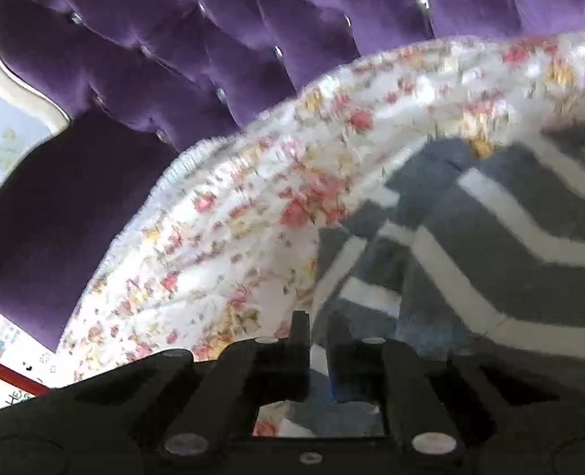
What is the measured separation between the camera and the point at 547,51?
0.828ft

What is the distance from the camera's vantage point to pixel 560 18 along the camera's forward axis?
26.1 cm

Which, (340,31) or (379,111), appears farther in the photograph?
(340,31)

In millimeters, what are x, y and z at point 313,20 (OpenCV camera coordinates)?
(20, -230, 403)

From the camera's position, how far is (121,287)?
1.376 feet

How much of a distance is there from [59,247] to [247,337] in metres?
0.358

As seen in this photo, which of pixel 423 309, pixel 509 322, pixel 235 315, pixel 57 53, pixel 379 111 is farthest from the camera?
pixel 57 53

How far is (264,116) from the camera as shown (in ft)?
1.555

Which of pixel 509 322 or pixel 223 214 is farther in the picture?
pixel 223 214

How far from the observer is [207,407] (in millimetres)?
69

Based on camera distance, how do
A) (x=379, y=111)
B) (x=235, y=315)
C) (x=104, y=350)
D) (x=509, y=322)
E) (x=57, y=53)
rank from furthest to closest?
(x=57, y=53) → (x=104, y=350) → (x=379, y=111) → (x=235, y=315) → (x=509, y=322)

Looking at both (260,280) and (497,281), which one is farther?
(260,280)

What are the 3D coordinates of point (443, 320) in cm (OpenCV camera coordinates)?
(5.7, 3.2, 15.1)

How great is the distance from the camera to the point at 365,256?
227mm

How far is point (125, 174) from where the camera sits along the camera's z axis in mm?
533

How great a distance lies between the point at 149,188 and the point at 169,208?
0.436 ft

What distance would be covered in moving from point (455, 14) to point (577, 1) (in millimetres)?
119

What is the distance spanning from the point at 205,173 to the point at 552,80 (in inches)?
13.49

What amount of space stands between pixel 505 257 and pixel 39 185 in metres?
0.551

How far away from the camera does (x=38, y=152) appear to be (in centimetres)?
50.6

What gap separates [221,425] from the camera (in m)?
0.063

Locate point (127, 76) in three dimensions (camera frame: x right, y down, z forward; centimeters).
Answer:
(-22.1, -21.1, 49.8)

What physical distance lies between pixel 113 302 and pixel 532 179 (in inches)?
15.66
